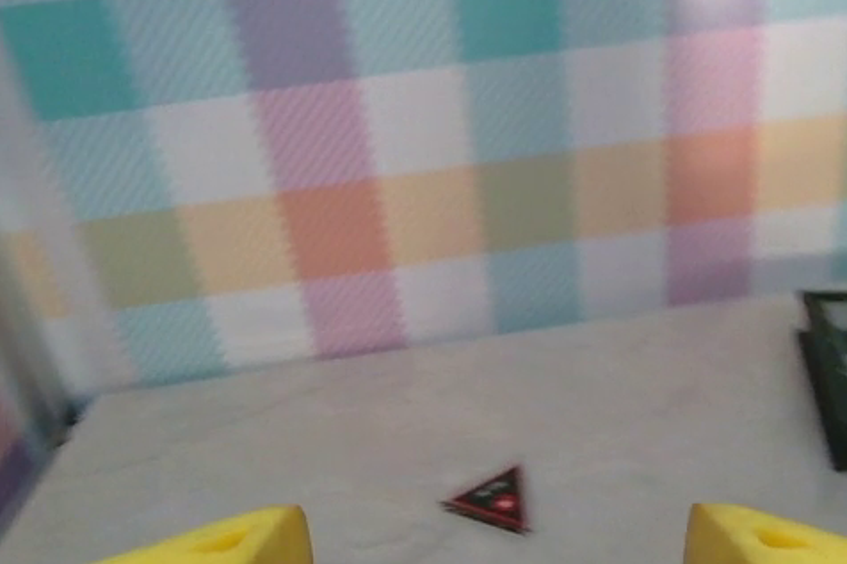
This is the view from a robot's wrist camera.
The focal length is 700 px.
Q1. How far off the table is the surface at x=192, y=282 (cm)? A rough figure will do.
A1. 9 centimetres

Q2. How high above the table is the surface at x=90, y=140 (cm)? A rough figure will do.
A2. 23 centimetres

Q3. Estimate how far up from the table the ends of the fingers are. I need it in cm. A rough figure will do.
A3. 28 centimetres

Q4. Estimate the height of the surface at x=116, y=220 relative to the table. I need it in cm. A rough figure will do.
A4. 16 centimetres

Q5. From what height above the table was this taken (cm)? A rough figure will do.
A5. 36 centimetres

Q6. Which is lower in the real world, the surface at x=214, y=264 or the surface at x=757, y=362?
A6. the surface at x=757, y=362

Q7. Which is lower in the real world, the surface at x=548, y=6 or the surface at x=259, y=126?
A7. the surface at x=259, y=126

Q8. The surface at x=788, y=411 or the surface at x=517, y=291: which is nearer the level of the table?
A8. the surface at x=788, y=411

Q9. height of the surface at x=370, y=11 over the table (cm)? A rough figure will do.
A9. 30 centimetres

